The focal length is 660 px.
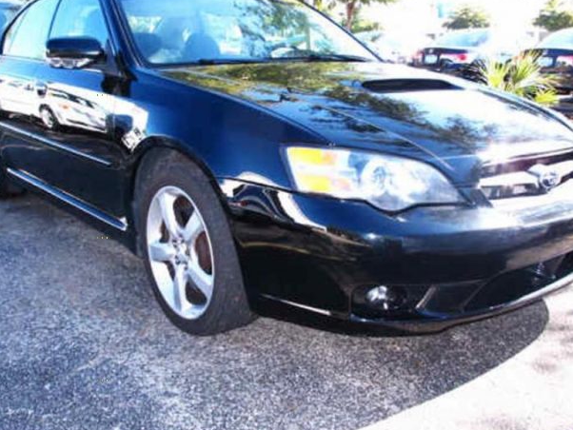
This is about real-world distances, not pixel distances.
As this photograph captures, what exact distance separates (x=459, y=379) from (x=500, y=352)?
0.97 ft

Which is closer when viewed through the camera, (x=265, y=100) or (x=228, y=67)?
(x=265, y=100)

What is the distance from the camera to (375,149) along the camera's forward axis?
2258 mm

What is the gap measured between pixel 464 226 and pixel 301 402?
85cm

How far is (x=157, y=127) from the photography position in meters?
2.72

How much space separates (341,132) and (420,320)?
699 mm

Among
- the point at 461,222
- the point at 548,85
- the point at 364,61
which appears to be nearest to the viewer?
the point at 461,222

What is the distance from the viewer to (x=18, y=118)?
4126 millimetres

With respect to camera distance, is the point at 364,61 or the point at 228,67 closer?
the point at 228,67

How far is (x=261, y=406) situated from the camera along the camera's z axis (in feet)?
7.69

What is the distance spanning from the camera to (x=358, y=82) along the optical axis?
9.76ft

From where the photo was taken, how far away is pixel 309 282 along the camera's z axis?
225 cm

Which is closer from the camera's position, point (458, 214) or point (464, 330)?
point (458, 214)

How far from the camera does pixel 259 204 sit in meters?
2.31

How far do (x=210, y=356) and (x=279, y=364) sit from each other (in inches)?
11.2

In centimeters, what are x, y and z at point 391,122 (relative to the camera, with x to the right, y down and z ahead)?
(40, -35, 246)

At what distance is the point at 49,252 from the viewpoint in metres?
3.91

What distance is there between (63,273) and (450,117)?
222 centimetres

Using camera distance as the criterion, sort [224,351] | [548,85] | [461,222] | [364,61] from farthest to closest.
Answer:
[548,85]
[364,61]
[224,351]
[461,222]

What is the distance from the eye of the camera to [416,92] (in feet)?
9.65

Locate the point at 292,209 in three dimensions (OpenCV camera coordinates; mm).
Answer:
(21, -18, 2231)

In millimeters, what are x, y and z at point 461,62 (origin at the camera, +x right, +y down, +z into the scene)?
(3255, -2847, 12111)

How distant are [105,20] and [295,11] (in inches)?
47.1
